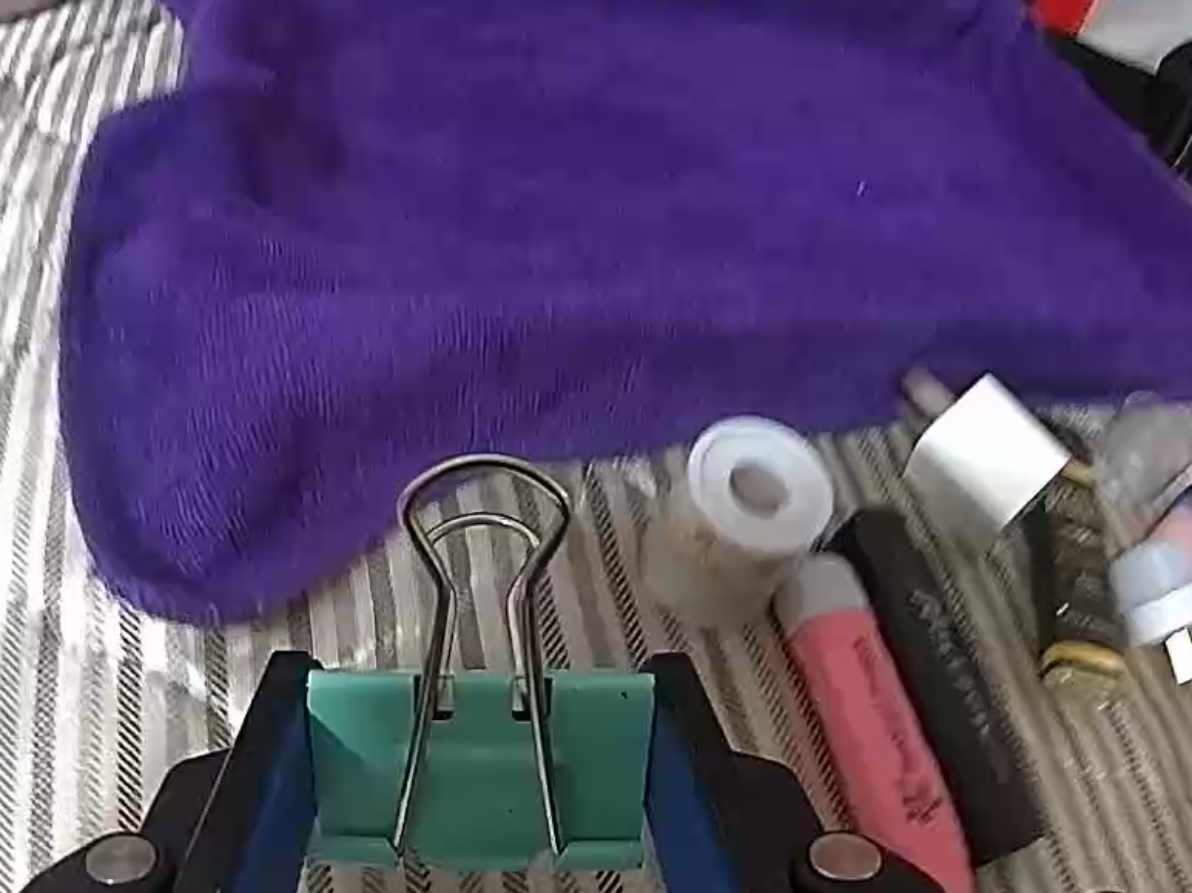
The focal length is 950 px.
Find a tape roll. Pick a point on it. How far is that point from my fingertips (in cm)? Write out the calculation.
Where the fingertips would meet: at (476, 682), depth ≈ 13.1 cm
Tape roll: at (754, 497), depth ≈ 17.3 cm
Forward = object depth - fingertip depth = 17.3 - 13.1 = 4.2 cm
Right of the fingertips ≈ 5.2 cm
Down from the fingertips ≈ -2.3 cm
Total distance = √(forward² + right² + down²) = √(4.2² + 5.2² + (-2.3)²) = 7.1 cm
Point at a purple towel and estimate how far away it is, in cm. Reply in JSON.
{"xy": [549, 190], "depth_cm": 25.3}
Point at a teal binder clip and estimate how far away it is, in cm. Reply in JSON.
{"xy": [446, 768], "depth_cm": 10.7}
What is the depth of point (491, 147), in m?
0.262
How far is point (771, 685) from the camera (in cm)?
17.3
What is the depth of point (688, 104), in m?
0.297
